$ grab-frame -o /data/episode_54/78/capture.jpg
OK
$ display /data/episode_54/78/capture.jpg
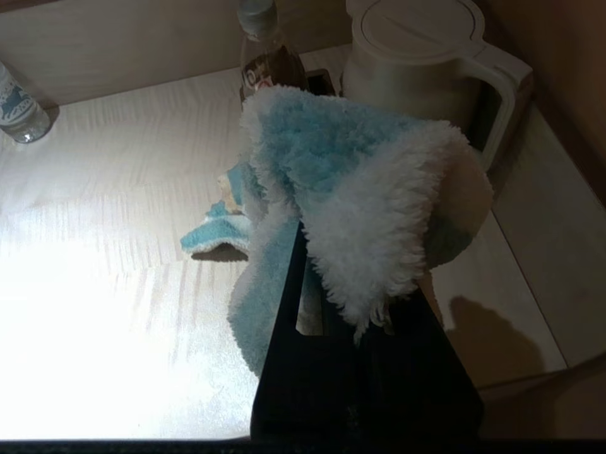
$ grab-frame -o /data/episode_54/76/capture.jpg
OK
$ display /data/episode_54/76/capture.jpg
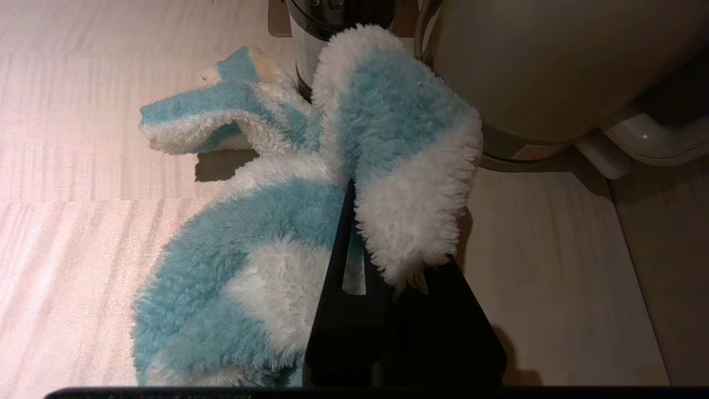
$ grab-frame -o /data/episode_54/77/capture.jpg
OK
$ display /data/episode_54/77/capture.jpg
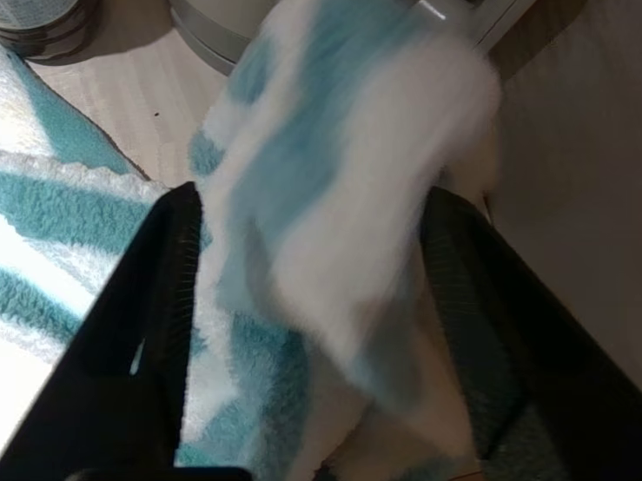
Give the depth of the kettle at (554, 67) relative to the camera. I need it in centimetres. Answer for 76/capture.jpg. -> 18.7
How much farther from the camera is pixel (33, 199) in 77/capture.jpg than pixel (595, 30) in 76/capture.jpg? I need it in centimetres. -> 8.5
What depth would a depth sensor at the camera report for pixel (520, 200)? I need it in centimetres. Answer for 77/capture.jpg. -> 28.0
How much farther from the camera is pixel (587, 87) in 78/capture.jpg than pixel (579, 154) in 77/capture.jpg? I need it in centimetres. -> 6.9
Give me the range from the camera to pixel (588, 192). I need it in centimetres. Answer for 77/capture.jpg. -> 23.1
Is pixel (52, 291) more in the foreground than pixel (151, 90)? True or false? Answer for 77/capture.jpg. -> True.
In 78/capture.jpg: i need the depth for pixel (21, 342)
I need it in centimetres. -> 45.6
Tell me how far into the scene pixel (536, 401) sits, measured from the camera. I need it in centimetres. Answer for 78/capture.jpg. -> 43.2
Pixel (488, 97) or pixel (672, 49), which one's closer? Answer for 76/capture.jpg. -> pixel (672, 49)
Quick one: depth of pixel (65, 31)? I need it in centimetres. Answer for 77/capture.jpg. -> 26.8
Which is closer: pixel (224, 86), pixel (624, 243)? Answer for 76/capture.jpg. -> pixel (224, 86)
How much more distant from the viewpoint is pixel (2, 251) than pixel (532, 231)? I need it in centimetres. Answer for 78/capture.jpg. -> 13.9
